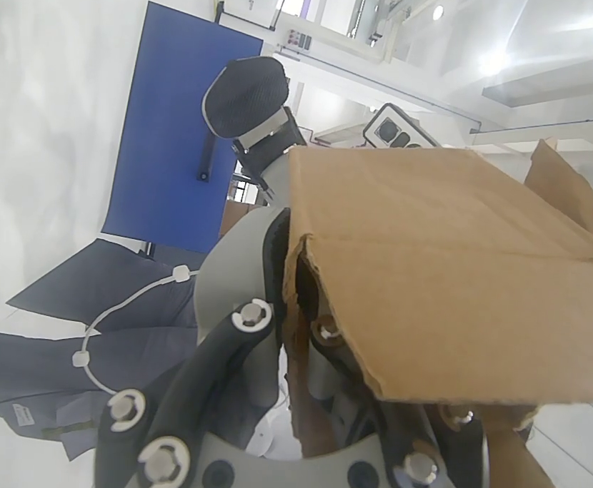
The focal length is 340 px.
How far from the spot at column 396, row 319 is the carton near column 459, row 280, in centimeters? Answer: Close to 2.5 centimeters.
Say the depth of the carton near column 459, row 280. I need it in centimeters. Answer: Looks like 9.3 centimeters.
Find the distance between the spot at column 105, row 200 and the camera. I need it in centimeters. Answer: Close to 50.7 centimeters.
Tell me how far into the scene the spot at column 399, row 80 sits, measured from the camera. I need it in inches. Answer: It's about 235.7 inches away.
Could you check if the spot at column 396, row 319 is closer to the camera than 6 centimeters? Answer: Nope
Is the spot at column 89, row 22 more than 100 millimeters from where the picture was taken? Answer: Yep
